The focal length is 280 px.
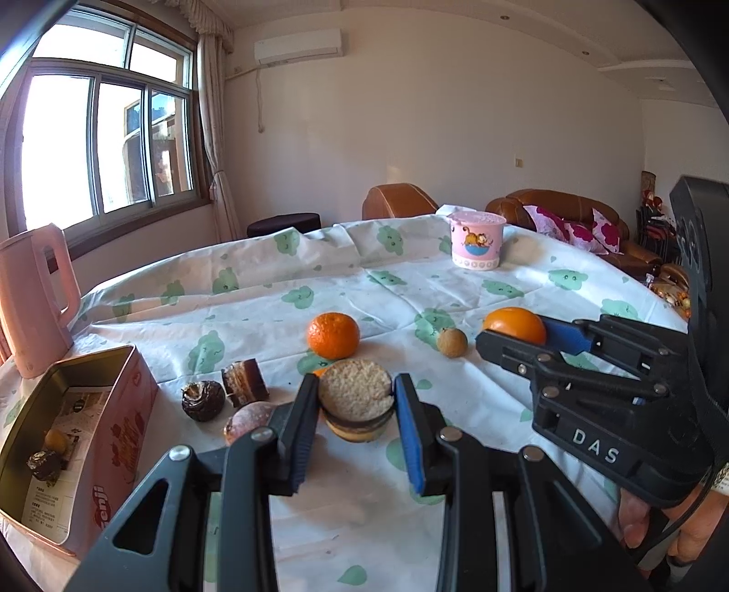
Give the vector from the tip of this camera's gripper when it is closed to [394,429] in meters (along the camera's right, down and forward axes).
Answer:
(0.026, 0.043, 0.042)

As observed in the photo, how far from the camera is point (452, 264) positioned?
0.447 m

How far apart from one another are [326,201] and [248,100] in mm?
1294

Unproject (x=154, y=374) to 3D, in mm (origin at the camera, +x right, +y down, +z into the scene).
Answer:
(-209, 64, 228)

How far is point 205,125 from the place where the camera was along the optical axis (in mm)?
1617

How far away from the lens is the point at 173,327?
29.8cm

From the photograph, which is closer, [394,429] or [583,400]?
[583,400]

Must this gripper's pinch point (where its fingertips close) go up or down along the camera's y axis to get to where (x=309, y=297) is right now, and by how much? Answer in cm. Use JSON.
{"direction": "up", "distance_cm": 5.4}

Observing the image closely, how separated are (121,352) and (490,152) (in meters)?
2.917

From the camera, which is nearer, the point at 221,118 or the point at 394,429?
the point at 394,429

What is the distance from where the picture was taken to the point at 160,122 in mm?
1275

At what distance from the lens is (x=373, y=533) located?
109mm

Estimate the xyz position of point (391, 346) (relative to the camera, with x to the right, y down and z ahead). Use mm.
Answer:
(32, 32, 256)

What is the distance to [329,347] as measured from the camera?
0.763 feet

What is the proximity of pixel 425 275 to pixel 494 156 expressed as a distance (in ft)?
8.446

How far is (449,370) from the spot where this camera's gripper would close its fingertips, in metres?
0.119

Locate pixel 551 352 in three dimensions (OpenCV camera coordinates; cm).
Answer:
(9.2, 1.9, 10.7)

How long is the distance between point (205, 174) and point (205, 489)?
2.488 m

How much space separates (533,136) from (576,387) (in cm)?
317.0

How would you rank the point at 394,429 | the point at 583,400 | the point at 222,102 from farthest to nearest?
the point at 222,102, the point at 394,429, the point at 583,400

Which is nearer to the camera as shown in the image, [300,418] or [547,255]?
[300,418]

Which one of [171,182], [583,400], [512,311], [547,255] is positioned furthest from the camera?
[171,182]

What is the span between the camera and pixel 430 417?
0.293ft

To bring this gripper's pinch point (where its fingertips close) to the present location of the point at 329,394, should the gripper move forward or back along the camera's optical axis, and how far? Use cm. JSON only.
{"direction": "back", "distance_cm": 2.1}

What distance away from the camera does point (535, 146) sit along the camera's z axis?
2.060m

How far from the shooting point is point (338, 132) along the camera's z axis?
2086mm

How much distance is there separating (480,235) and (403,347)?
254 mm
